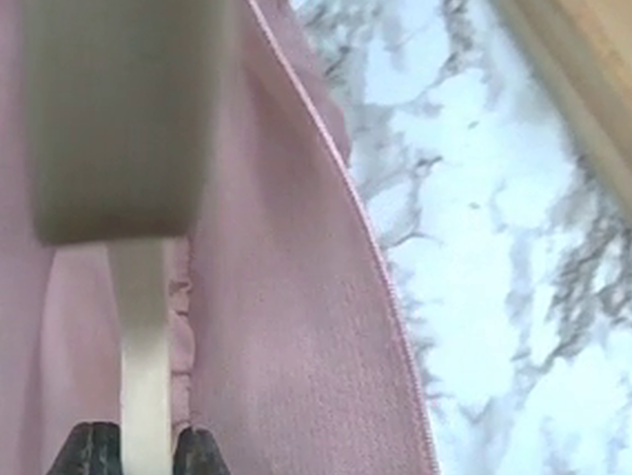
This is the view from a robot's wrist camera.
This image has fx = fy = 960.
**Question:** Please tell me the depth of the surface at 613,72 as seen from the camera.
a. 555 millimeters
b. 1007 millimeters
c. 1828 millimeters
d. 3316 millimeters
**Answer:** a. 555 millimeters

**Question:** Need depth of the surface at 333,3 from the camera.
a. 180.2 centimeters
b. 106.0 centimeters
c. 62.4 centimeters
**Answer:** c. 62.4 centimeters

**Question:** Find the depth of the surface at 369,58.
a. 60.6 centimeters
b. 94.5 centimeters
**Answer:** a. 60.6 centimeters

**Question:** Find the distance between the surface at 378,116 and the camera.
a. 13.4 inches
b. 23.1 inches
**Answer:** b. 23.1 inches

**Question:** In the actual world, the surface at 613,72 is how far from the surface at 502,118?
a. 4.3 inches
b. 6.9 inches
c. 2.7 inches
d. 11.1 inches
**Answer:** c. 2.7 inches

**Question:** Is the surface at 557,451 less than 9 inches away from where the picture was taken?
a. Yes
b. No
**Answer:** b. No

